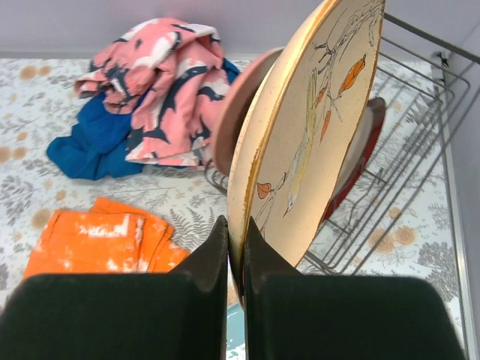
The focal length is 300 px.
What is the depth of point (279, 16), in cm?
53.5
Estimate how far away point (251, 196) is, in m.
0.106
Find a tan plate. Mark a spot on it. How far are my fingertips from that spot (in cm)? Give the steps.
Where the fingertips would meet: at (237, 221), depth ≈ 14.9 cm
Tan plate: at (237, 101), depth ≈ 35.4 cm
Forward = object depth - fingertip depth = 35.4 - 14.9 = 20.5 cm
Right of the fingertips ≈ -0.2 cm
Down from the fingertips ≈ -11.7 cm
Straight-line distance = √(forward² + right² + down²) = √(20.5² + (-0.2)² + (-11.7)²) = 23.6 cm
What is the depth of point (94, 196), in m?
0.553
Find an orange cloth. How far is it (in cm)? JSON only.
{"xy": [117, 238], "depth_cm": 48.0}
